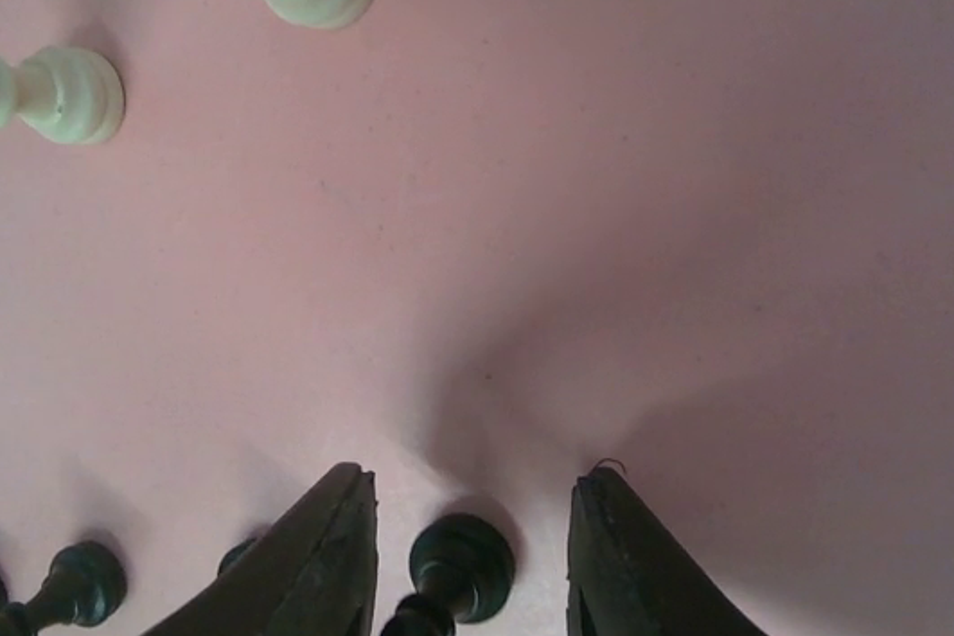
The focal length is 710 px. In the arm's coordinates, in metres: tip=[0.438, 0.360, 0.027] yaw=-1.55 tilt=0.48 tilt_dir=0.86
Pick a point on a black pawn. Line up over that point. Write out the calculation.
Black pawn: at (460, 557)
Going straight down, the gripper lands at: (495, 486)
Offset right in the picture ≈ -0.003 m
Offset up in the picture ≈ -0.009 m
Picture right, in the arm's axes = (cos(yaw), sin(yaw)) = (cos(-1.55), sin(-1.55)) = (0.021, -1.000)
Picture up, in the arm's axes = (-sin(yaw), cos(yaw)) = (1.000, 0.021)
Move = offset right × picture right + offset up × picture up = -0.003 × (0.021, -1.000) + (-0.009) × (1.000, 0.021) = (-0.009, 0.003) m
Goal = tip + move = (0.438, 0.360) + (-0.009, 0.003) = (0.429, 0.363) m
Distance to move = √((-0.009)² + 0.003²) = 0.009 m
Lined up already (within 0.02 m)? 0.009 < 0.02, so yes
